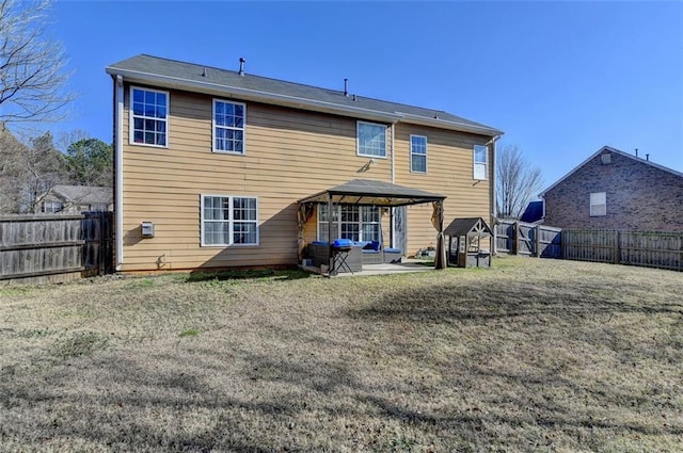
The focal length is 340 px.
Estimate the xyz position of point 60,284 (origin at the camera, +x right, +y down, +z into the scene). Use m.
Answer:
(-6.95, 1.43, 8.40)

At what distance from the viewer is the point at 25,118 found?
10.8 metres

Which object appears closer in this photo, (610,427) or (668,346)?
(610,427)

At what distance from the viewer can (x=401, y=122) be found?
1262 cm

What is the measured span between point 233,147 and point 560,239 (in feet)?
51.6

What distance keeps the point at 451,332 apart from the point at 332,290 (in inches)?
121

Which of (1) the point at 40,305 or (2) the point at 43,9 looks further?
(2) the point at 43,9

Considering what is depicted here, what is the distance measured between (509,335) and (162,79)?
9.81 m

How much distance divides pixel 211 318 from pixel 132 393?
8.46ft

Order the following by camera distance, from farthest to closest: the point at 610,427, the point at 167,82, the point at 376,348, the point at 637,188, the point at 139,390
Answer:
the point at 637,188
the point at 167,82
the point at 376,348
the point at 139,390
the point at 610,427

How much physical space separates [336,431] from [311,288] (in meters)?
5.14

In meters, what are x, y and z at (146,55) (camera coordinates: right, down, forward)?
(-6.31, -5.53, 11.00)

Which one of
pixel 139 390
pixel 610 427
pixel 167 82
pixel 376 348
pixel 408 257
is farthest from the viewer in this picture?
pixel 408 257

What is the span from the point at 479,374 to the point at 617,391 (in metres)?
1.27

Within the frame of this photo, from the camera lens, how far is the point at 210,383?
3.40m

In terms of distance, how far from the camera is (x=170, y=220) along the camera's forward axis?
9.34 meters

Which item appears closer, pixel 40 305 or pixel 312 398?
pixel 312 398

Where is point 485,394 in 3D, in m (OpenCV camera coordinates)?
(1.37, 1.61, 3.24)

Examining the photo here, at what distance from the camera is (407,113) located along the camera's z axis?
43.9ft

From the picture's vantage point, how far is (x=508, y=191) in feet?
131

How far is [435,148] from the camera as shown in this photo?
13305 mm

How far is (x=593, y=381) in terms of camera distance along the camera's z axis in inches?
140

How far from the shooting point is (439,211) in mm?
10594
